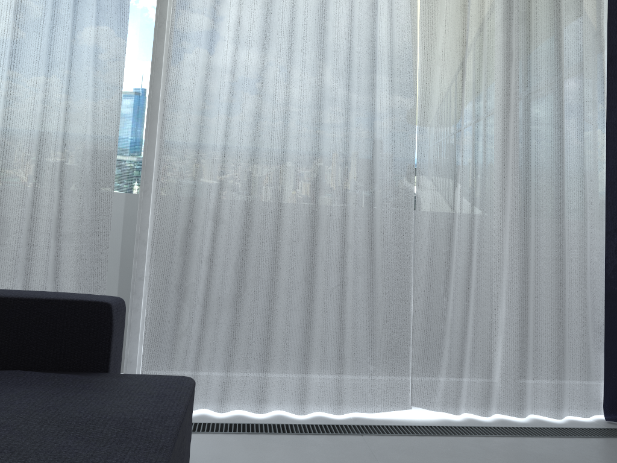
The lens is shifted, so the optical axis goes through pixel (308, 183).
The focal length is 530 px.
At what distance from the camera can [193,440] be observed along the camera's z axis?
186 centimetres

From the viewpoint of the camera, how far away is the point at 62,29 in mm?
2320

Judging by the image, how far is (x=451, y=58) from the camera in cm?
244

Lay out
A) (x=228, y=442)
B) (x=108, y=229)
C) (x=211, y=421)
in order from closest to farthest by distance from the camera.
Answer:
(x=228, y=442), (x=211, y=421), (x=108, y=229)

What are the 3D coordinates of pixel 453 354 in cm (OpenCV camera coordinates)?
(63, 74, 230)

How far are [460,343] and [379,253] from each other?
520mm

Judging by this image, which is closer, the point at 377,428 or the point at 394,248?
the point at 377,428

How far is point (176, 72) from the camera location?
2278mm

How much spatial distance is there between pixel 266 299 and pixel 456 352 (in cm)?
85

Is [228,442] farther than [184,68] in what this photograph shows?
No

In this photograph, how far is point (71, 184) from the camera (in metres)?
2.22

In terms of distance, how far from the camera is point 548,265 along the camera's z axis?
2391 mm

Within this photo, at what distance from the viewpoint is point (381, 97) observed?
2.41 meters

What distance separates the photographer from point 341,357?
2216 millimetres

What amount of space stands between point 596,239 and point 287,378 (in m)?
1.54

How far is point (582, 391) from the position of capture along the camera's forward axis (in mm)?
2343

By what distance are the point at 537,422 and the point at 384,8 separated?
6.35 ft

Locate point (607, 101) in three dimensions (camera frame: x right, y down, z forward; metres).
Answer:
(1.40, -0.39, 2.49)

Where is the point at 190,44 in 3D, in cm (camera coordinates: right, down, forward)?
(-52, -61, 232)

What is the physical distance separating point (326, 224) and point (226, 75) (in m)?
0.78

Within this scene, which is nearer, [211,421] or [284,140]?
[211,421]

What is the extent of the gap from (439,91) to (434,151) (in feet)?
0.93

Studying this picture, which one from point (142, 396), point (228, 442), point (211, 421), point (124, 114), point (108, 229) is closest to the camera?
point (142, 396)
